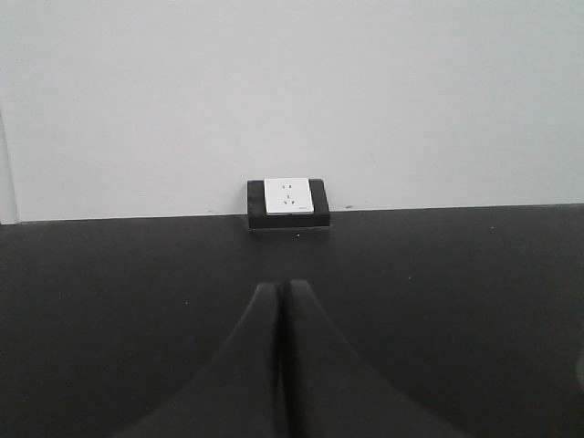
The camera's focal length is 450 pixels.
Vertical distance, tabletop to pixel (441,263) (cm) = 0.0
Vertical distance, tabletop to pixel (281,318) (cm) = 22.3
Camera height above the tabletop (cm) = 27.8
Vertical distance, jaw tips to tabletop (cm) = 21.5
